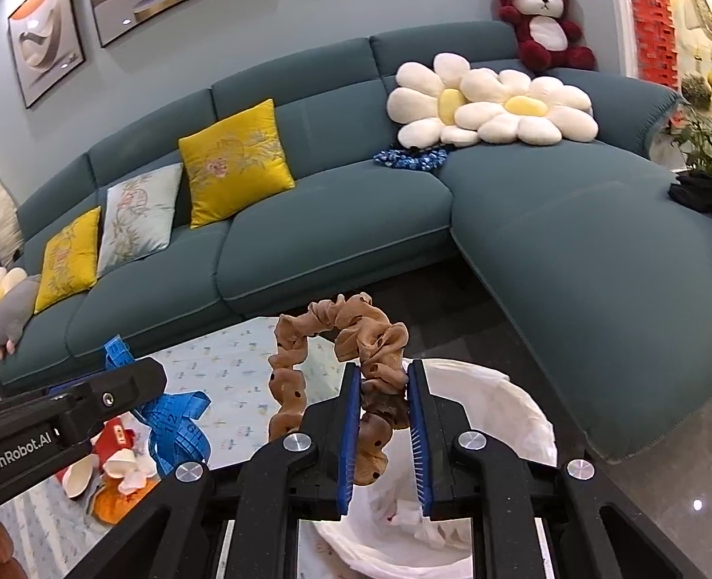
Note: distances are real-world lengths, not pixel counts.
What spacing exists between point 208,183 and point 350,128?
1.891ft

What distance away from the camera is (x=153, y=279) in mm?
999

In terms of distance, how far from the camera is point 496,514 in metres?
0.055

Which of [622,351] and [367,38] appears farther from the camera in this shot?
[367,38]

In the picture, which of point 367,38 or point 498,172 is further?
point 367,38

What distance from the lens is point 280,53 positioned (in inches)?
50.46

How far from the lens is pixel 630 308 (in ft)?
1.378

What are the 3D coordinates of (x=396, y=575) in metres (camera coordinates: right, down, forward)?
(0.027, 0.233, 0.218)

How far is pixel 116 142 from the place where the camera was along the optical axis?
1255mm

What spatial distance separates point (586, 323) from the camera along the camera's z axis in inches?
17.74

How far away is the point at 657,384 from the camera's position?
1.121ft

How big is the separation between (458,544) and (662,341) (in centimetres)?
39.5

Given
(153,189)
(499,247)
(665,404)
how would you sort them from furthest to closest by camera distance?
(153,189) → (499,247) → (665,404)

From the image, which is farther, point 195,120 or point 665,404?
point 195,120

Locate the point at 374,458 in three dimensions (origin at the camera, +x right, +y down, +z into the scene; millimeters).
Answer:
(6, 58, 112)

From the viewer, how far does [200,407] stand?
15.0cm

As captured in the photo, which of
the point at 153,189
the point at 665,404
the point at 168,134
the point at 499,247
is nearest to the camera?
the point at 665,404

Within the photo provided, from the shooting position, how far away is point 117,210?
1156 mm

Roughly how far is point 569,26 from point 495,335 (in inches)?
59.02

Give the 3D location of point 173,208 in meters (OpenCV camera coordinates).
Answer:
(-0.704, -0.306, 1.207)

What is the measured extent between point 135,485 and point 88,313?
0.940 m

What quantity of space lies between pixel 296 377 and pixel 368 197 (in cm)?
88.4

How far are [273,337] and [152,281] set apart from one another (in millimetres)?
680
